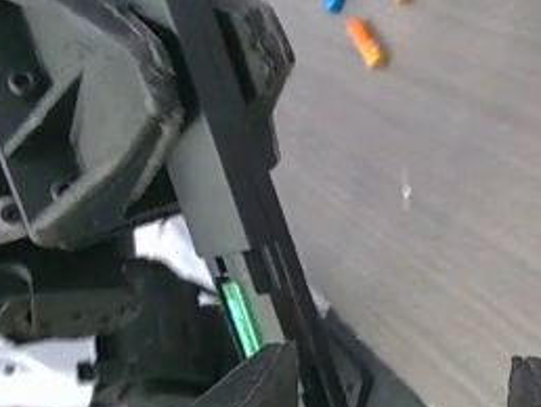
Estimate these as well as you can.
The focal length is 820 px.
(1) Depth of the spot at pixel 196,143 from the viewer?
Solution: I'd estimate 16.3 centimeters.
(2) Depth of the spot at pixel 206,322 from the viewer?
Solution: I'd estimate 53.1 centimeters.
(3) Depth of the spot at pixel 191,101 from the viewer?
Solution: I'd estimate 15.9 centimeters.
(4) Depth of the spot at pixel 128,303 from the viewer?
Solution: I'd estimate 36.3 centimeters.
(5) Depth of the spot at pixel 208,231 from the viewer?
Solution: I'd estimate 17.3 centimeters.
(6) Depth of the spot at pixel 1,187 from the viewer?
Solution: I'd estimate 23.0 centimeters.
